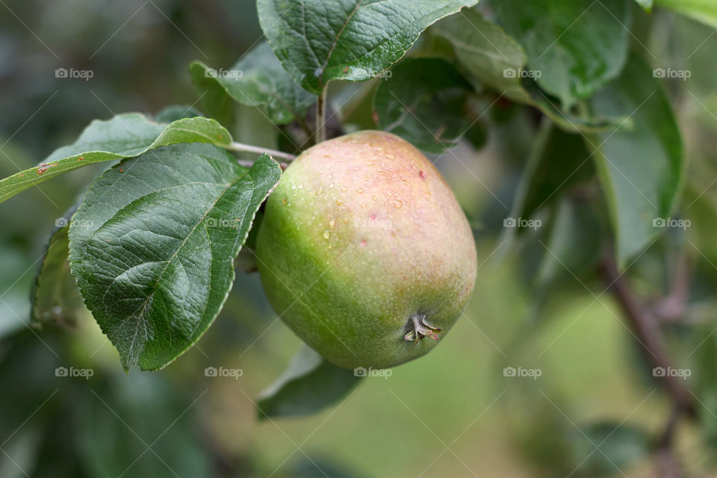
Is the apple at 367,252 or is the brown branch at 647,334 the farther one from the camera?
The brown branch is further away.
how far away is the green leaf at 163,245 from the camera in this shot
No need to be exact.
Maybe 28 cm.
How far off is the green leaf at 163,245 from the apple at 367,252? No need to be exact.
It comes to 6 cm.
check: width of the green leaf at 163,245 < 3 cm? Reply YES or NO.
NO
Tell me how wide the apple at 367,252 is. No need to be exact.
Best guess: 7 cm.
